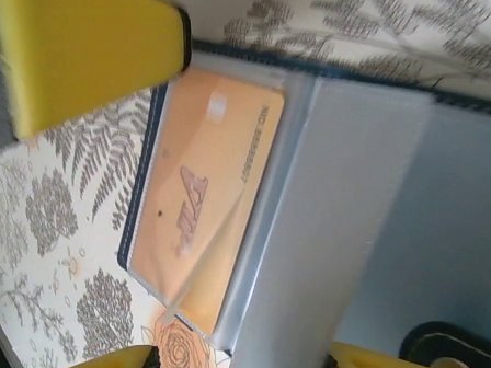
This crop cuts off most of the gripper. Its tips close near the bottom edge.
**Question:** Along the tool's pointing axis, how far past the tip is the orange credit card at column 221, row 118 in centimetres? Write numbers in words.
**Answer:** Seven centimetres

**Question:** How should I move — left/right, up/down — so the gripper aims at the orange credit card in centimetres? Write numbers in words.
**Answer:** Left by zero centimetres, up by four centimetres

